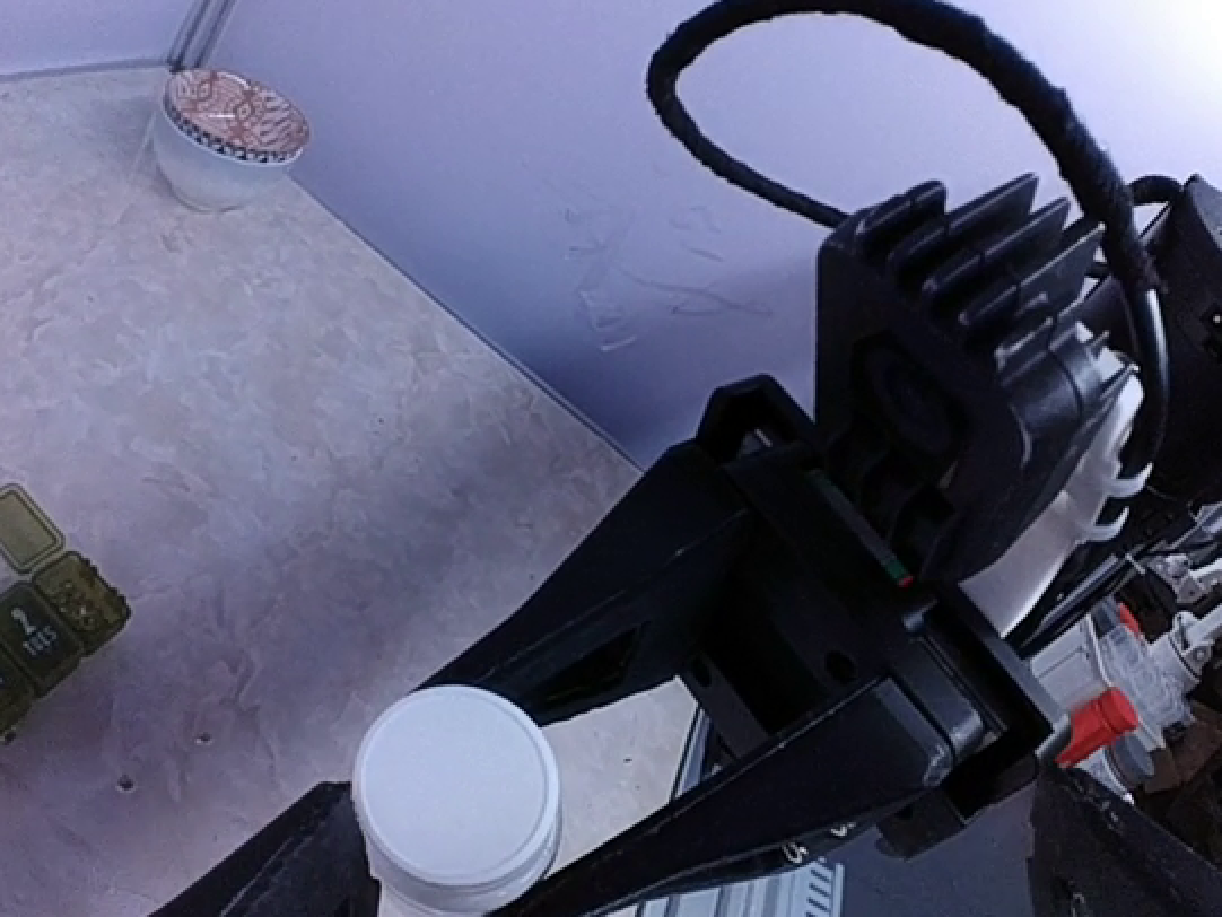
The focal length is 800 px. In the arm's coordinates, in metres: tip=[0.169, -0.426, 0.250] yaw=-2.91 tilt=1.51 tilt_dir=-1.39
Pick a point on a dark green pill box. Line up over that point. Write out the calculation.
Dark green pill box: at (21, 615)
Going straight down, the gripper lands at: (572, 909)
Error right in the image ~ -0.154 m
Error up in the image ~ 0.101 m
Image right, in the arm's axes = (cos(yaw), sin(yaw)) = (cos(-2.91), sin(-2.91)) = (-0.973, -0.230)
Image up, in the arm's axes = (-sin(yaw), cos(yaw)) = (0.230, -0.973)
Move = error right * image right + error up * image up = -0.154 * (-0.973, -0.230) + 0.101 * (0.230, -0.973) = (0.173, -0.063) m
Target = tip + move = (0.169, -0.426) + (0.173, -0.063) = (0.342, -0.489) m
Distance to move = sqrt(0.173**2 + (-0.063)**2) = 0.184 m
Lined up already (within 0.02 m)? 0.184 >= 0.02, so no
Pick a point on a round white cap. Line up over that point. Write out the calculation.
Round white cap: at (457, 784)
Going straight down, the gripper lands at: (572, 909)
Error right in the image ~ -0.028 m
Error up in the image ~ 0.004 m
Image right, in the arm's axes = (cos(yaw), sin(yaw)) = (cos(-2.91), sin(-2.91)) = (-0.973, -0.230)
Image up, in the arm's axes = (-sin(yaw), cos(yaw)) = (0.230, -0.973)
Move = error right * image right + error up * image up = -0.028 * (-0.973, -0.230) + 0.004 * (0.230, -0.973) = (0.028, 0.003) m
Target = tip + move = (0.169, -0.426) + (0.028, 0.003) = (0.197, -0.423) m
Distance to move = sqrt(0.028**2 + 0.003**2) = 0.028 m
Lined up already (within 0.02 m)? 0.028 >= 0.02, so no
